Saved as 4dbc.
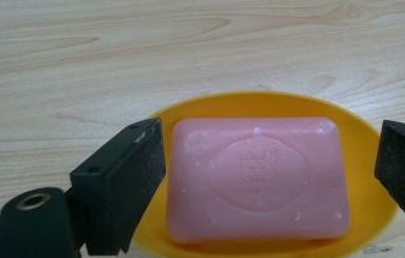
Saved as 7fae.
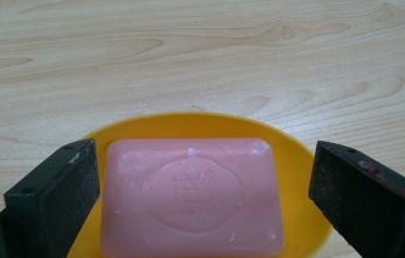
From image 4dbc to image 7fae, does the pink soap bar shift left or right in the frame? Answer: left
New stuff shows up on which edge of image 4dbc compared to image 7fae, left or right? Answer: left
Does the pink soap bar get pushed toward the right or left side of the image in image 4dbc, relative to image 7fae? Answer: right
